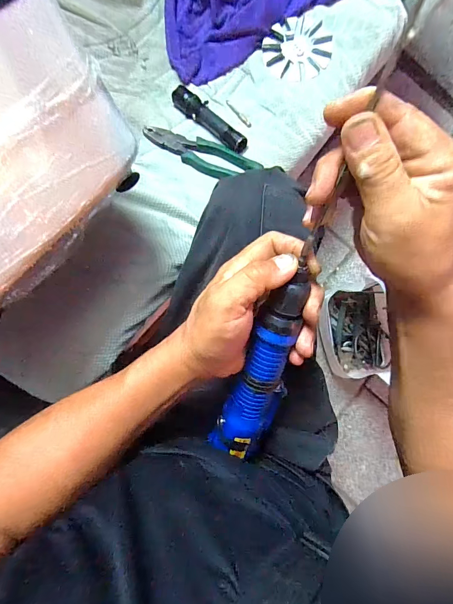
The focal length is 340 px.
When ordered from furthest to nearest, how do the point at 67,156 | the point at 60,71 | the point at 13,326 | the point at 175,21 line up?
the point at 175,21, the point at 13,326, the point at 67,156, the point at 60,71

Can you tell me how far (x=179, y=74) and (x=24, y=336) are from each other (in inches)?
19.05

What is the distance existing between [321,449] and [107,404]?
0.269 meters

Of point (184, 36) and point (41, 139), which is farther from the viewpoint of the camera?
point (184, 36)

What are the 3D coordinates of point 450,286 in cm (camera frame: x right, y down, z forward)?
(15.9, -1.1, 23.9)

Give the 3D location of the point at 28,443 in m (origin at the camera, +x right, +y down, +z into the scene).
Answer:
(-0.164, 0.117, 0.279)

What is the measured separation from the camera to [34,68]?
0.770 ft

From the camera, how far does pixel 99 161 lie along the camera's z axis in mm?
294

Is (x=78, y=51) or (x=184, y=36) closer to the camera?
(x=78, y=51)

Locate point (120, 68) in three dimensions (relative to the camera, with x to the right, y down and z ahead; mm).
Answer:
(-178, -390, 563)

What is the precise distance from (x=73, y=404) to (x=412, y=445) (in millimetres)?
313

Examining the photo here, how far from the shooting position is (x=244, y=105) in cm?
54.2

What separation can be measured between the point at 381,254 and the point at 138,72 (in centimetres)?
55.9

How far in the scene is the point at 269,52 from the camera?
550 mm

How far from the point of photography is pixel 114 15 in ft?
1.826

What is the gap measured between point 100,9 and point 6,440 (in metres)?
0.645

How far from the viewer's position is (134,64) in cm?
57.0

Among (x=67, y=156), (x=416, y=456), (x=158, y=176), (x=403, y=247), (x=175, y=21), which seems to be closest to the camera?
(x=403, y=247)

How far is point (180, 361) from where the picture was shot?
0.925 feet

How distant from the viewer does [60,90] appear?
25.1cm

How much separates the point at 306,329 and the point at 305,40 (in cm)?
51.5

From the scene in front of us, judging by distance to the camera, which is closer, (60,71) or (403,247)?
(403,247)

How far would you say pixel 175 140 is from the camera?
53.1 cm
